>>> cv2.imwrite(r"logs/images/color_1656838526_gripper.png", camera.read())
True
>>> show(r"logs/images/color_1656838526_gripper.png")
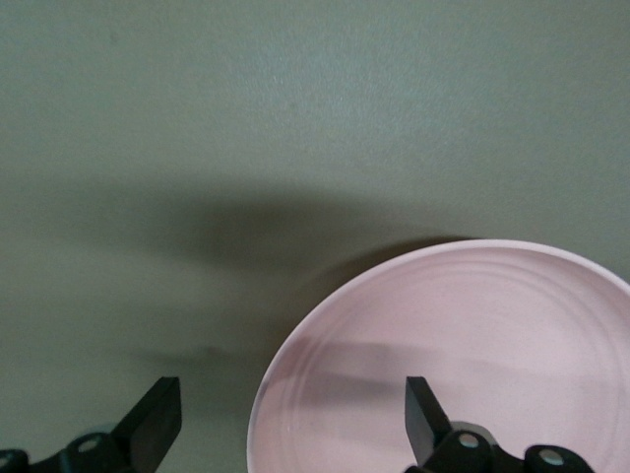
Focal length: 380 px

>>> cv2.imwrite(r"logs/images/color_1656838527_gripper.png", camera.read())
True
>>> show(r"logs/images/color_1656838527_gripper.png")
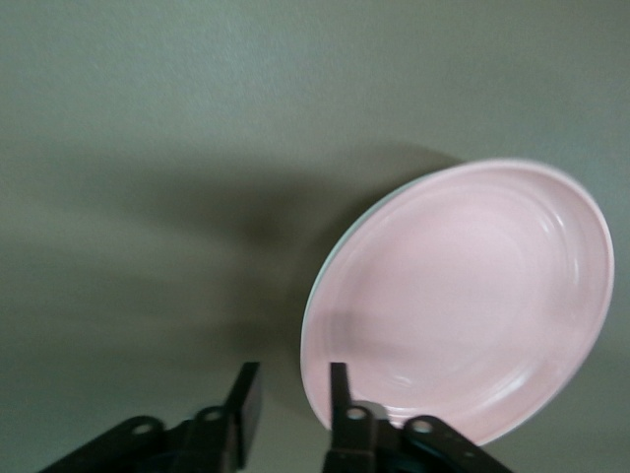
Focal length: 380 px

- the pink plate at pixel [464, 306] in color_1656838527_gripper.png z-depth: 24.6 centimetres
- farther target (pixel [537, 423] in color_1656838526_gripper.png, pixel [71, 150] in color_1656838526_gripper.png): Pixel [537, 423] in color_1656838526_gripper.png
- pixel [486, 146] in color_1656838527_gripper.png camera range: 22.3 centimetres
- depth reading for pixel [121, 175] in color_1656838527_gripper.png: 18.8 centimetres
